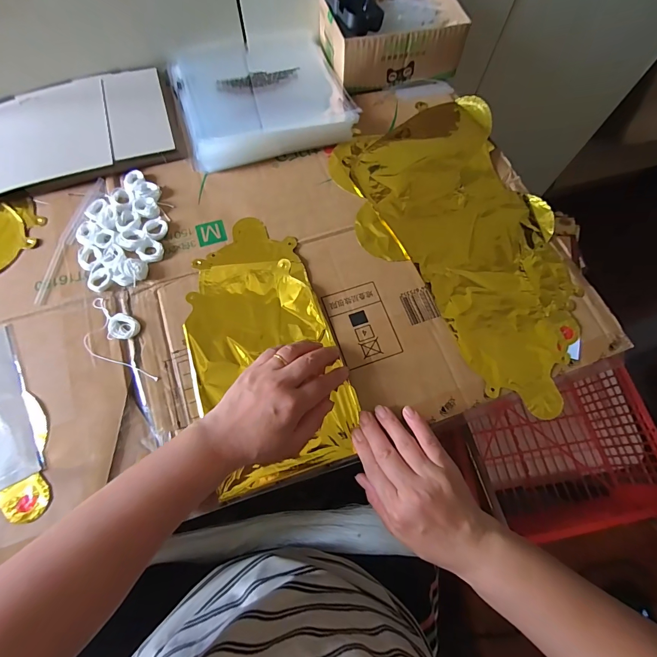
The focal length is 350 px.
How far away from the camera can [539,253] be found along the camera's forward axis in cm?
42.1

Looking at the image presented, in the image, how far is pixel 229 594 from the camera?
38.4 cm

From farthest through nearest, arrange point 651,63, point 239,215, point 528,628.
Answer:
point 651,63, point 239,215, point 528,628

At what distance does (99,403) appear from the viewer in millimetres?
352

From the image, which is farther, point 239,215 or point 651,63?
point 651,63

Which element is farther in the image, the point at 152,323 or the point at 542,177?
the point at 542,177

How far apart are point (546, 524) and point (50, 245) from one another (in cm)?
93.2

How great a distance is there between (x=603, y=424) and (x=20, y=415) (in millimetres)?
958

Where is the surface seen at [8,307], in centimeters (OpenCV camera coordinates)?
(-35.8, -2.4, 38.7)

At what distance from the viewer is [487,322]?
39.4 cm

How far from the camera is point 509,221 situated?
0.435 meters

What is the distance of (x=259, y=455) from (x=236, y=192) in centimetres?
33.0

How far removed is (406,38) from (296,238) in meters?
0.325

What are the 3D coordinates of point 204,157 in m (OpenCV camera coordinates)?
(-0.159, -0.218, 0.443)

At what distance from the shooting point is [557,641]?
26.5cm

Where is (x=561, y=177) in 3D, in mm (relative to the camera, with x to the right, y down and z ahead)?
(789, -511, 1175)

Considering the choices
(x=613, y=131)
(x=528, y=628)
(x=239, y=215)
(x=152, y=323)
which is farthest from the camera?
(x=613, y=131)

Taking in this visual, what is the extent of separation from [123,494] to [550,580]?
0.336 m

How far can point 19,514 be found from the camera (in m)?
0.316

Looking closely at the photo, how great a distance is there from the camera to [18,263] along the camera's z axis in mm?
407

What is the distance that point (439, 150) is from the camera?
472 mm

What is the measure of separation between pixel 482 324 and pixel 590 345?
12.2 centimetres

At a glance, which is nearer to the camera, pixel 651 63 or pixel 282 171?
pixel 282 171
